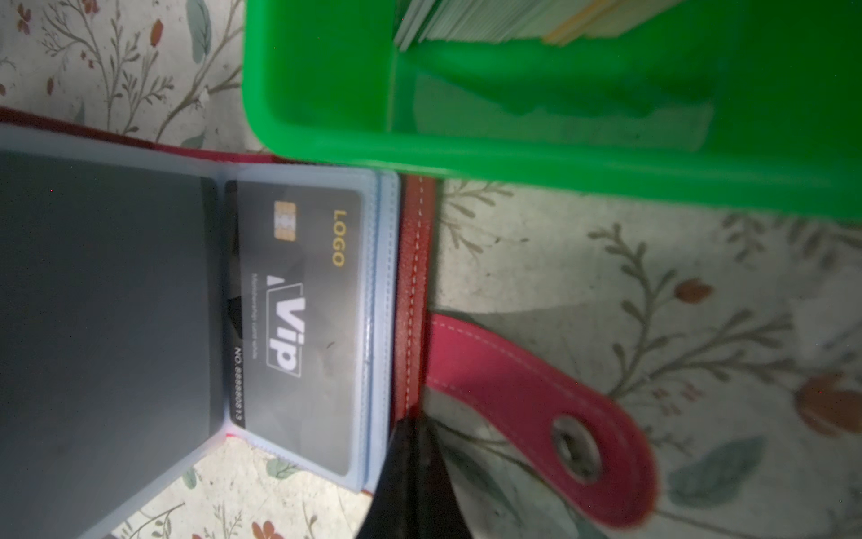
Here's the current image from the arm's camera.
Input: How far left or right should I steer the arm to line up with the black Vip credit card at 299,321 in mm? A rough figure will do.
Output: 36 to the left
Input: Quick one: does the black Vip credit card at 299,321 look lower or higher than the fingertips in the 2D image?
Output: higher
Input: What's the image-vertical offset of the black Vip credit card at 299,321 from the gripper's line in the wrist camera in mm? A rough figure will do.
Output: 29 up
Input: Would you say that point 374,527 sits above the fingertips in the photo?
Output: no
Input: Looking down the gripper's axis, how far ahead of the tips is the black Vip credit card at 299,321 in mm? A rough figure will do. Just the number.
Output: 16
